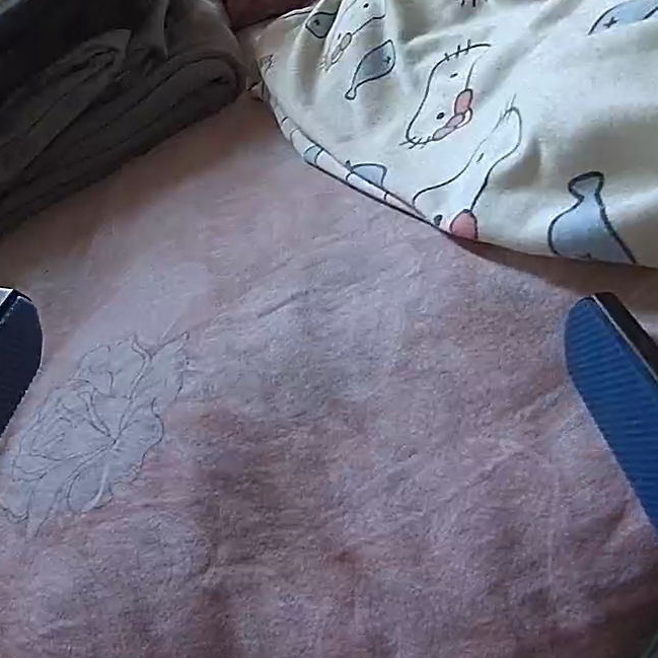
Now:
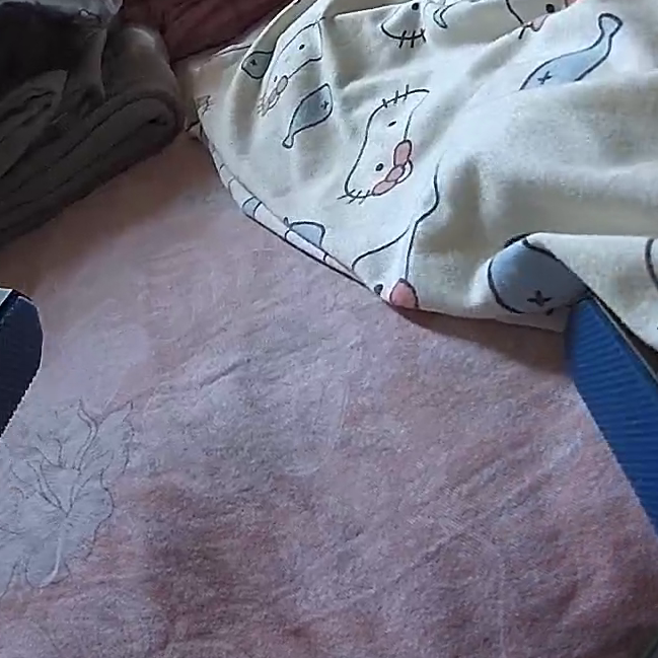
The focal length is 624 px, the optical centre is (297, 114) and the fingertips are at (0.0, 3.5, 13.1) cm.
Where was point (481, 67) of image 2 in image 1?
[543, 20]
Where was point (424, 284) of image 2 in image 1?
[486, 215]
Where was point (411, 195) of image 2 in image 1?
[471, 138]
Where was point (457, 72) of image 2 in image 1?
[519, 27]
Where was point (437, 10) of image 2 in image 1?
out of view
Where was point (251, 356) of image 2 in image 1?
[310, 288]
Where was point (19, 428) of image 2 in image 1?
[69, 364]
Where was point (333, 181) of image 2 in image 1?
[395, 128]
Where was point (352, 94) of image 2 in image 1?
[415, 49]
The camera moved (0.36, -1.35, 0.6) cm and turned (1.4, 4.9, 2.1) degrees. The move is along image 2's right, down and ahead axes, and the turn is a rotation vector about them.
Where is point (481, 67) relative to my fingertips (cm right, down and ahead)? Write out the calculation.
In image 1: (543, 20)
Lens distortion: too large to triangulate
Estimated depth ≈ 18.7 cm
Right of the camera ≈ 5.7 cm
Down from the camera ≈ -1.5 cm
From the fingertips = (right, down, depth) - fingertips = (5.7, -1.5, 18.7) - (0.0, 3.5, 13.1) = (5.7, -5.0, 5.6) cm
Between the fingers? no
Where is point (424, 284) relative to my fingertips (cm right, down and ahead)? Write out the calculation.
In image 1: (486, 215)
Lens distortion: small
With the camera's turn undone = (486, 215) rotated by (-1.4, -4.9, -2.1) degrees = (433, 222)
Disparity in y = 222 - 284 = -62 px
Pixels from centre = 222 - 114 = 108 px
Depth = (focal length × move down - pixels from centre × move ahead) / disparity = (624 × (-1.35) - 108 × 0.6) / (-62) = (-842.4 - 64.8) / (-62) = -907.2 / (-62) = 14.6 cm
Right of the camera ≈ 3.1 cm
Down from the camera ≈ 4.1 cm
From the fingertips = (right, down, depth) - fingertips = (3.1, 4.1, 14.6) - (0.0, 3.5, 13.1) = (3.1, 0.6, 1.5) cm
Between the fingers? maybe
